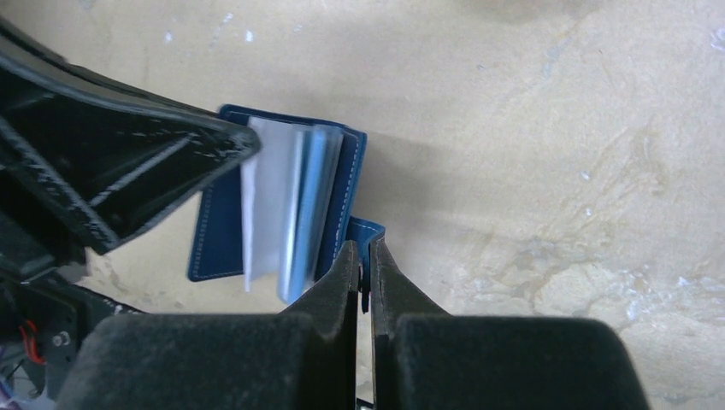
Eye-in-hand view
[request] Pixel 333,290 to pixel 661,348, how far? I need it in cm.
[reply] 19.5 cm or so.
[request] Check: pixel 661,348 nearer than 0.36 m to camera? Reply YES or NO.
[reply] YES
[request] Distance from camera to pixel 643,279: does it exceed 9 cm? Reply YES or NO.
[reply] YES
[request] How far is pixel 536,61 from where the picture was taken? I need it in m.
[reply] Roughly 0.192 m from the viewpoint.
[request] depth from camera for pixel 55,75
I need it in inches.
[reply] That's 5.0 in.
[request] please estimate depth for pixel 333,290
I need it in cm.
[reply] That's 9.3 cm.
